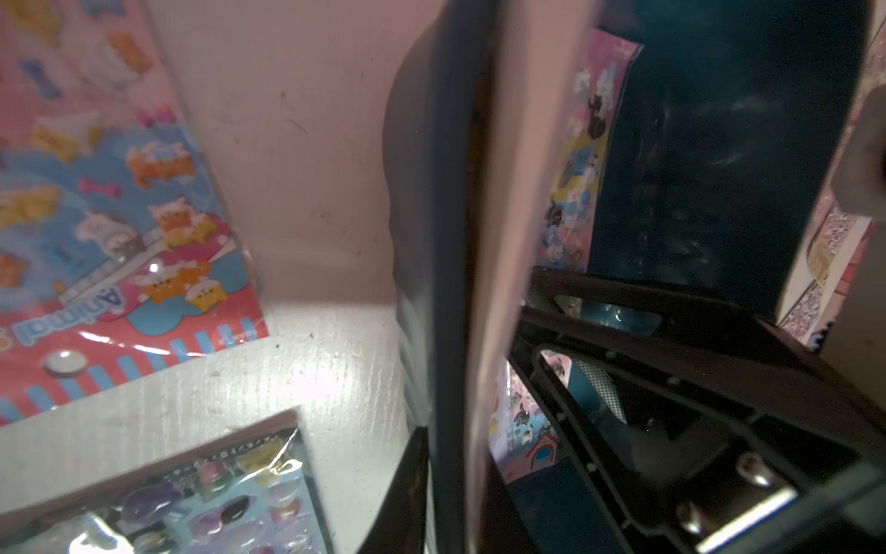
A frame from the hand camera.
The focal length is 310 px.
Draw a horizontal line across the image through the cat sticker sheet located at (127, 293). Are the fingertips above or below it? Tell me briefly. In the image, the fingertips are below the cat sticker sheet located at (127, 293).
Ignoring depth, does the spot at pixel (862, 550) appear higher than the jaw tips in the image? No.
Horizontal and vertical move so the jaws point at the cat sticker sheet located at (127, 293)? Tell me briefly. Move 8.6cm left and 4.5cm up.
